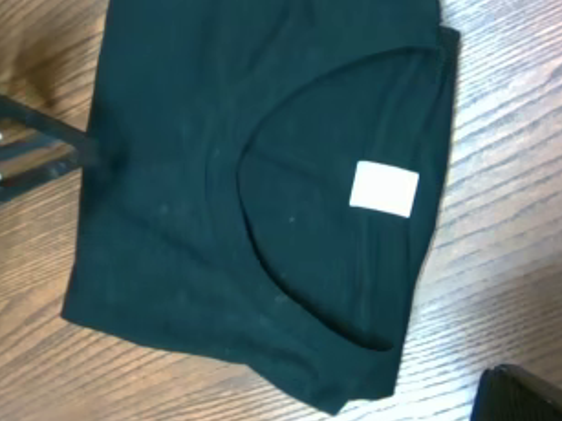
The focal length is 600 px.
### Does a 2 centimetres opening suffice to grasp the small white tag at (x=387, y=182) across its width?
no

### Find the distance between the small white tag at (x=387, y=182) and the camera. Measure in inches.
14 inches

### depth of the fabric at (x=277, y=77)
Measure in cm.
35 centimetres

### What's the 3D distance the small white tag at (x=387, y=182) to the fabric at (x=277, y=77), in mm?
88 millimetres

